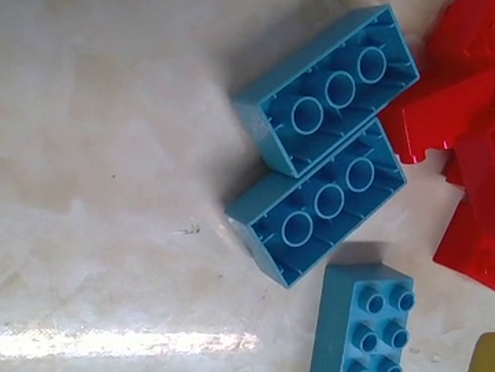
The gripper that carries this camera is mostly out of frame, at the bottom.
Query: how should u move the fingers to reach the blue brick at 333,84 (side, height, depth)
Answer in metres. Use a full sentence.
Result: The move that takes the tool tip to the blue brick at 333,84, in its own frame, is 0.048 m to the right, 0.010 m up and 0.118 m forward.
Query: By how much, and which way, is the small blue lego at 366,303 off to the side of the gripper (metres)? Use a full sentence.
Result: Compared with the fingertips, the small blue lego at 366,303 sits off to the side by 0.064 m to the right.
Query: Determine the axial distance between the fingertips and the small blue lego at 366,303. Answer in metres. Use a full sentence.
Result: Projected onto the approach axis, the distance from the fingertips to the small blue lego at 366,303 comes to 0.095 m.
